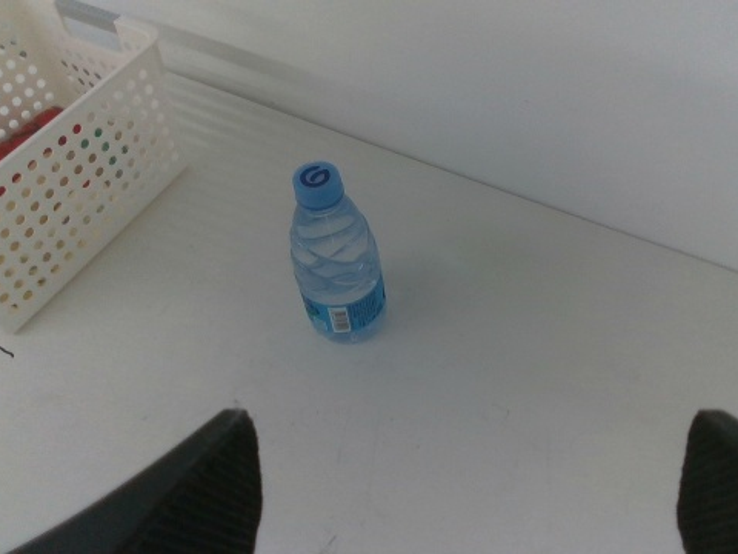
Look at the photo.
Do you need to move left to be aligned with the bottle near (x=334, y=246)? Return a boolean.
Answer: true
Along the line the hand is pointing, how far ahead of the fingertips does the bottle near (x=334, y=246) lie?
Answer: Only counting the approach direction, the bottle near (x=334, y=246) is forward of the fingertip plane by 0.353 metres.
